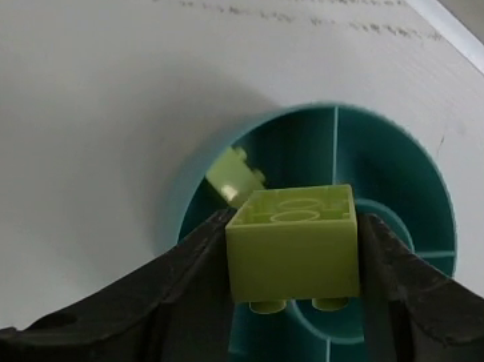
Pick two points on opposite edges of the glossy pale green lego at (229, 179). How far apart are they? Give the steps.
True size ≈ 2.0 cm
Endpoints: (216, 190), (248, 166)
Apparent size = √((248 - 216)² + (190 - 166)²) = 40 px
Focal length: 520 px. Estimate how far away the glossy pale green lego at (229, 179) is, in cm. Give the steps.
Depth = focal length · true size / apparent size = 520 · 2.0 / 40 = 26.0 cm
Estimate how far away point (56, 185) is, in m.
0.283
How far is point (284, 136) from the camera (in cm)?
29.0
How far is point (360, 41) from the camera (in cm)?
35.6
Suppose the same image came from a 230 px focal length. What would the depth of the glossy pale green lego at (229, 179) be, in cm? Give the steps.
Depth = focal length · true size / apparent size = 230 · 2.0 / 40 = 11.5 cm
